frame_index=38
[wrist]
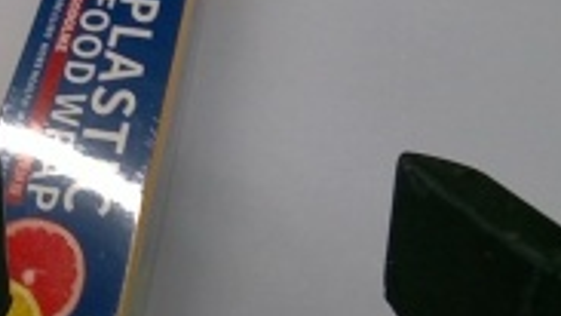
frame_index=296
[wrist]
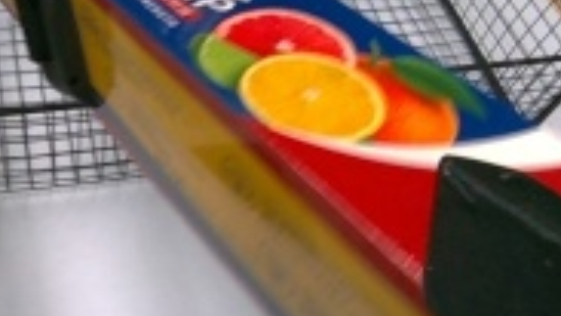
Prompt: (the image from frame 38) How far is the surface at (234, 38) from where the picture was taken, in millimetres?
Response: As far as I can tell, the surface at (234, 38) is 291 millimetres from the camera.

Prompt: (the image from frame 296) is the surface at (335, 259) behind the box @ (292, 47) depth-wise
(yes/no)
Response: no

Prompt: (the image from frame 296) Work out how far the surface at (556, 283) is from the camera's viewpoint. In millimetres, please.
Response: In camera coordinates, the surface at (556, 283) has a depth of 75 millimetres.

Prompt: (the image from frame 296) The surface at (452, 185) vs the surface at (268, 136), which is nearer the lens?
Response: Comparing how far the surface at (452, 185) and the surface at (268, 136) are from the camera, the nearer is the surface at (452, 185).

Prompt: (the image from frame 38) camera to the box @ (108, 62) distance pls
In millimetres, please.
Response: From where the picture was taken, the box @ (108, 62) is about 209 millimetres away.

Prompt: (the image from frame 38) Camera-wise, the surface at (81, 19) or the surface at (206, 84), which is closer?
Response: The surface at (81, 19) and the surface at (206, 84) differ in depth, and the closer of them is the surface at (81, 19).

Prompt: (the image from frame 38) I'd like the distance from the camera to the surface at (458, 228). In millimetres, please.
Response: The picture puts the surface at (458, 228) at a depth of 87 millimetres.

